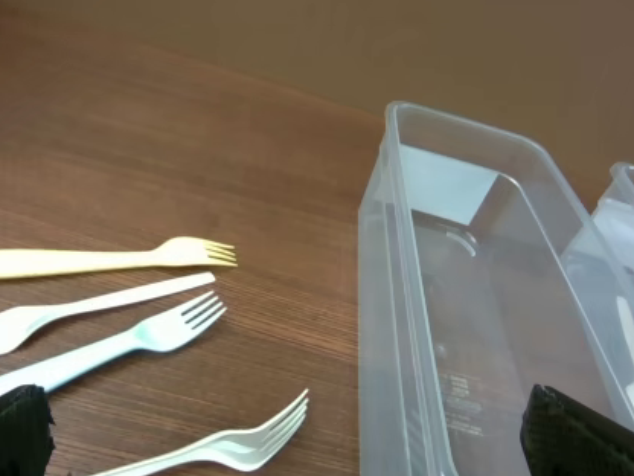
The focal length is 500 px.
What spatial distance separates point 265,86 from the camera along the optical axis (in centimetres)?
59.3

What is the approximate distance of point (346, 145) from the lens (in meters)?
0.531

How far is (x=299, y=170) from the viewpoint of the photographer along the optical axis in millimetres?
467

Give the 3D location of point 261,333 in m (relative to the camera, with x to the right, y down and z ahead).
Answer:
(-0.035, 0.059, 0.307)

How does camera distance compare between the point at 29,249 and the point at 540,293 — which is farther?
the point at 540,293

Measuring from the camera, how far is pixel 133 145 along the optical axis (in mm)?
422

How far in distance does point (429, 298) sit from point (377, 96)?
0.311 metres

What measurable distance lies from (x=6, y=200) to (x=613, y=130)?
2.062 ft

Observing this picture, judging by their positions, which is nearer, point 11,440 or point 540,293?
point 11,440

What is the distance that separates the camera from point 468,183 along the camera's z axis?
1.398 ft

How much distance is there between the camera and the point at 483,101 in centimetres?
59.1

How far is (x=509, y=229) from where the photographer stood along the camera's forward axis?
1.390 ft

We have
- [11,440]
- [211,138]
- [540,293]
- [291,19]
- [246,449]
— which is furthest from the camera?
[291,19]

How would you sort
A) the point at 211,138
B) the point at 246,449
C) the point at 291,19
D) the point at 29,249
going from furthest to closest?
1. the point at 291,19
2. the point at 211,138
3. the point at 29,249
4. the point at 246,449

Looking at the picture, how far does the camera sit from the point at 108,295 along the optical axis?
0.293m

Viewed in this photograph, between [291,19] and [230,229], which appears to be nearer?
[230,229]

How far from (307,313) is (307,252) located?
0.063 m

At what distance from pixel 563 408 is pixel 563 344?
11.46 inches

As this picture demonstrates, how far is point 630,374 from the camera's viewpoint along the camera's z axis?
292 millimetres

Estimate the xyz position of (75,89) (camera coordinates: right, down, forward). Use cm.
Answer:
(-23.6, -14.5, 46.7)

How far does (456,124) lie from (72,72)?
1.254 ft

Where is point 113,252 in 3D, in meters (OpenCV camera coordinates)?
(-0.136, 0.010, 0.323)

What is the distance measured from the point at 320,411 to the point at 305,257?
12.7 centimetres
